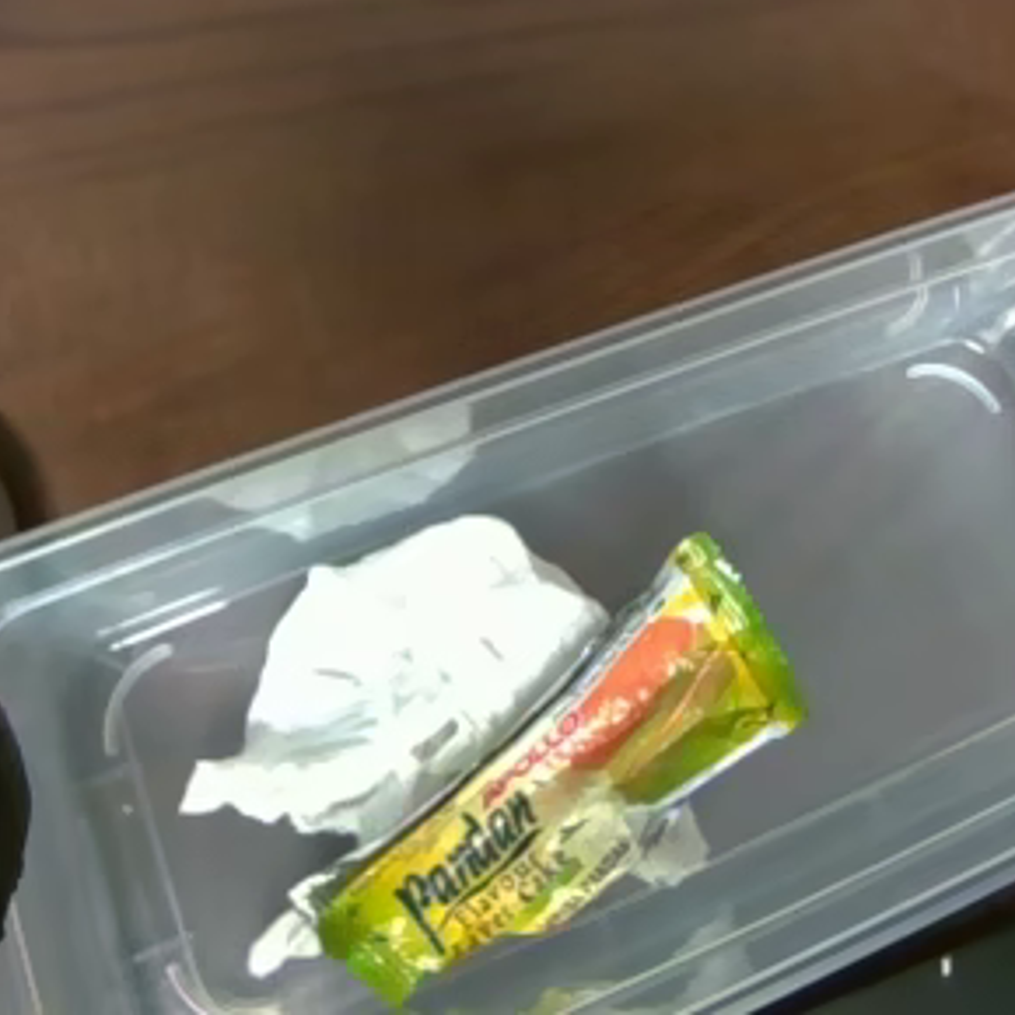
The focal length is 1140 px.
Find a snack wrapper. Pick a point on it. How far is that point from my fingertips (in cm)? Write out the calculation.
Where the fingertips would meet: pixel (558, 797), depth ≈ 9.5 cm
Snack wrapper: pixel (684, 698), depth ≈ 28.1 cm
Ahead = object depth − fingertip depth = 28.1 − 9.5 = 18.6 cm
Right of the fingertips ≈ 3.1 cm
Down from the fingertips ≈ 4.4 cm
Distance = √(ahead² + right² + down²) = √(18.6² + 3.1² + 4.4²) = 19.4 cm
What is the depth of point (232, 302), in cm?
34.6
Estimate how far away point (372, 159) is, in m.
0.365
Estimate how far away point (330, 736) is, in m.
0.287
